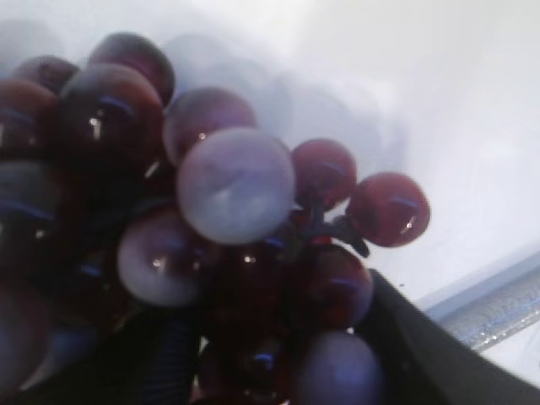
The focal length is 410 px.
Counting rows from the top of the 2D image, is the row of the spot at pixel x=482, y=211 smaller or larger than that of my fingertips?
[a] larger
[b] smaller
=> [b] smaller
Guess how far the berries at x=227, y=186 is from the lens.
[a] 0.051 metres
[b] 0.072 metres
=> [b] 0.072 metres
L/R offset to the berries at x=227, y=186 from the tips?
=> 0.010 metres to the left.
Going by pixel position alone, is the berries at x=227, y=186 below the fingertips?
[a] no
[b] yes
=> [a] no
